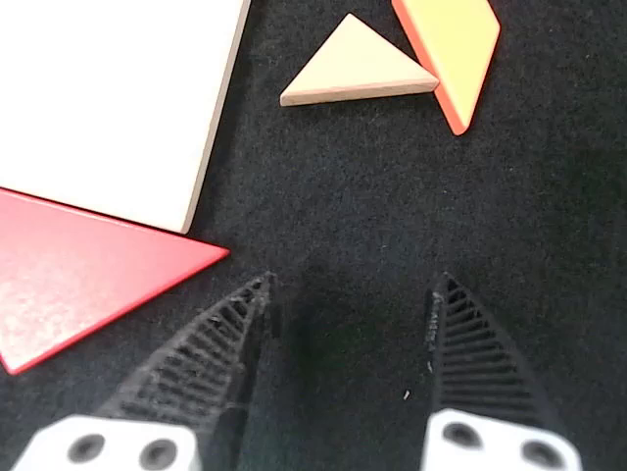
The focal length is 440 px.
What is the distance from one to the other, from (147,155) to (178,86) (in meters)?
0.02

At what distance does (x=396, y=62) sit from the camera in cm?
13.3

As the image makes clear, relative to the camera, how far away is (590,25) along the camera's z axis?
0.14 meters

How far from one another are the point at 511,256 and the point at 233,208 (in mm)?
85

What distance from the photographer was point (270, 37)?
0.454ft

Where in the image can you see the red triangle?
[79,285]

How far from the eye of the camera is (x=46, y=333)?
126 mm

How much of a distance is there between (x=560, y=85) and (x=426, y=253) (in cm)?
6.9

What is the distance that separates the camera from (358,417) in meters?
0.13

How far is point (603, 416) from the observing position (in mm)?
133

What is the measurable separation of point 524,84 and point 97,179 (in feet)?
0.44

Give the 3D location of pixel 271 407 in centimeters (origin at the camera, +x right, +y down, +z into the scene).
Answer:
(-1.0, 5.1, 12.9)

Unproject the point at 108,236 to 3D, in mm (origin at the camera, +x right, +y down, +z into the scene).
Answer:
(-58, 2, 129)

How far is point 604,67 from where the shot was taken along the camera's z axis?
5.59 inches

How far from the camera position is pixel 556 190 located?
0.451 feet
